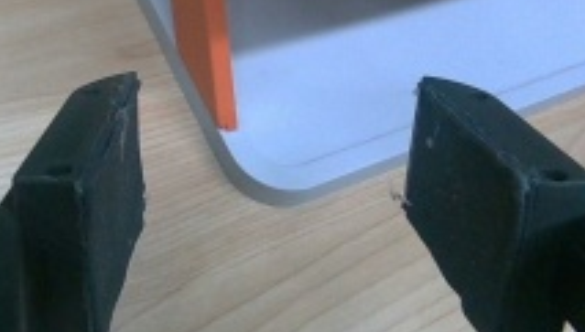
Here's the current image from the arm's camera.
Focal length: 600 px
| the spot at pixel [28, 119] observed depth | 19.9 centimetres |
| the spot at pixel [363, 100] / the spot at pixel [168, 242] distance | 9.4 centimetres |
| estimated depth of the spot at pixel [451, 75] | 25.5 centimetres |
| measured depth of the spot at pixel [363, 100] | 23.5 centimetres |
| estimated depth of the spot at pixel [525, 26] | 28.1 centimetres |
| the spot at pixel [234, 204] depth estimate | 20.6 centimetres |
